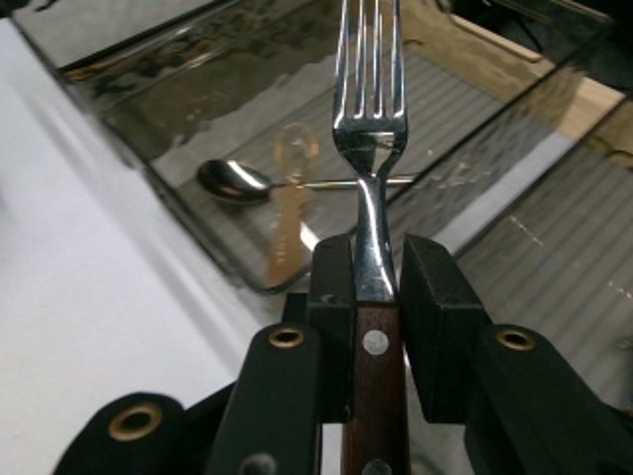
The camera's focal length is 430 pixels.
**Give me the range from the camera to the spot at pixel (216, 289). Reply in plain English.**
10.1 inches from the camera.

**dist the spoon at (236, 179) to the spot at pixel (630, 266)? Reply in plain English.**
About 9.4 inches apart.

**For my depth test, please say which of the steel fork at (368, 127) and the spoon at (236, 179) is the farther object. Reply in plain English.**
The spoon is the farther one.

